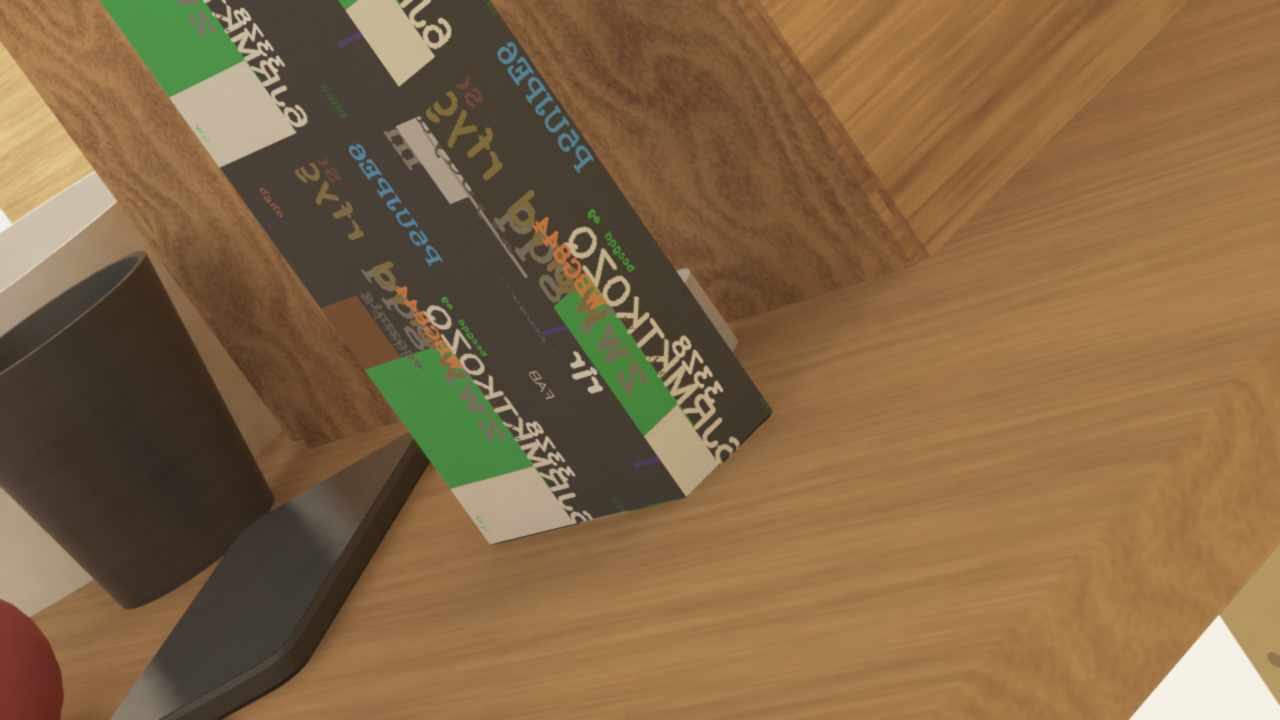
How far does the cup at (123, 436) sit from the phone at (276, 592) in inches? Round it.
5 in
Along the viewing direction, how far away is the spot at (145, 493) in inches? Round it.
43 in
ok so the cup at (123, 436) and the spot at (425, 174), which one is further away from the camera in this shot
the cup at (123, 436)
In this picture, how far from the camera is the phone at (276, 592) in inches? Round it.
39 in
